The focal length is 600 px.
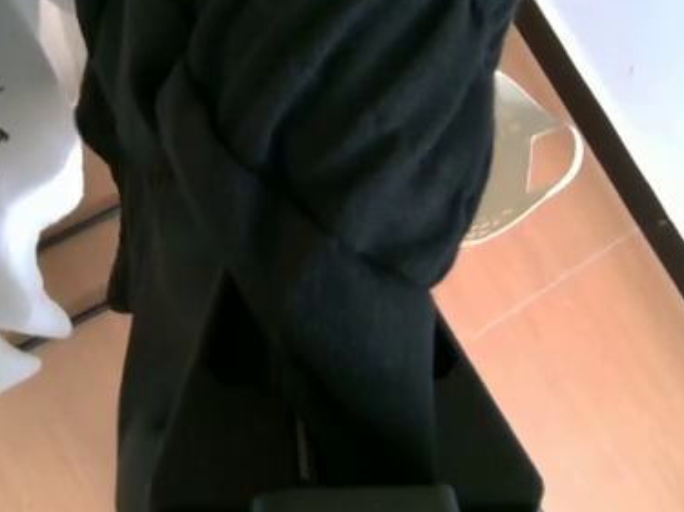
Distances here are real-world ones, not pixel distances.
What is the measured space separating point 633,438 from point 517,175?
2.377ft

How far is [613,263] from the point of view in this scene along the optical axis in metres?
1.558

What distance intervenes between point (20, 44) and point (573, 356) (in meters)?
1.350

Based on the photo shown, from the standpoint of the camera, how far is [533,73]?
1.525 m

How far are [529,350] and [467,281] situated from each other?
0.211 metres

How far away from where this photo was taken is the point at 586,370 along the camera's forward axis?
1.470 metres

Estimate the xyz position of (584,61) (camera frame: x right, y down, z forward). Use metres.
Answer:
(0.548, -0.449, 1.426)

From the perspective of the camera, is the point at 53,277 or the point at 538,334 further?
the point at 538,334

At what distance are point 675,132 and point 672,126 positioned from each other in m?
0.014

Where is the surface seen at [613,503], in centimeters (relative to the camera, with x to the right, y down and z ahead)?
(57.8, 53.3, 139.5)

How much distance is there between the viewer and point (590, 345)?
148.9cm

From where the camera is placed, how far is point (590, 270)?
153.5 cm

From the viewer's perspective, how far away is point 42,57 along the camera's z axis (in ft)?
1.634

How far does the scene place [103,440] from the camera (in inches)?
40.97

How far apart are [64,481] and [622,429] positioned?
1197 millimetres

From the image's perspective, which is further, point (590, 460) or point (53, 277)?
point (590, 460)

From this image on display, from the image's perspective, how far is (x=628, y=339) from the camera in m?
1.518

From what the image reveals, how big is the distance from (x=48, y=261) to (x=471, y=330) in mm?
916

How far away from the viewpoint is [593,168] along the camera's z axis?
5.229ft

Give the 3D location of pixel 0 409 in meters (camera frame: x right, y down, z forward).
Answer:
(-0.605, 0.274, 1.003)
